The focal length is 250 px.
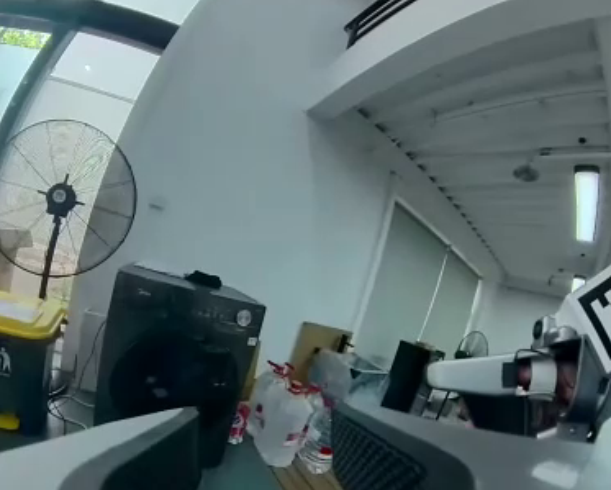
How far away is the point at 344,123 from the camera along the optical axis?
2.236 metres

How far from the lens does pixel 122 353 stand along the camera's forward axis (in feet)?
2.144

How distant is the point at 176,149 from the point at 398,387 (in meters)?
3.062

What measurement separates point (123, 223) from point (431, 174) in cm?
310.1

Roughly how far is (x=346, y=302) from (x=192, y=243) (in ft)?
4.930

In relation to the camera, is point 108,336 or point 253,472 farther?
point 253,472

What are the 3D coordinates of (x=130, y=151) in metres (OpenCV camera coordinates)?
(-1.068, -0.640, 1.313)

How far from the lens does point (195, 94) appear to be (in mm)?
1545

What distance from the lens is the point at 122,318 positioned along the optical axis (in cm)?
66.0

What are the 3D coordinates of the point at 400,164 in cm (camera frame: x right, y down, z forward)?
(103.3, -88.2, 268.3)

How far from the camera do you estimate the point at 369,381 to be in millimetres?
1756

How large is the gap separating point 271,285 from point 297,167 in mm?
964

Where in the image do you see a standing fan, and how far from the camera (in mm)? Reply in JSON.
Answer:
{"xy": [61, 204], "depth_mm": 861}

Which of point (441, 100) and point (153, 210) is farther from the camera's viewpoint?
point (441, 100)

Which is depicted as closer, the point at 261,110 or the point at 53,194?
the point at 53,194

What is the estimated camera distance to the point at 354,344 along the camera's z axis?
2.415m

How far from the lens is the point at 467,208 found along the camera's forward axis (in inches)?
128.44

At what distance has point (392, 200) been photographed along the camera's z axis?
2.640 m
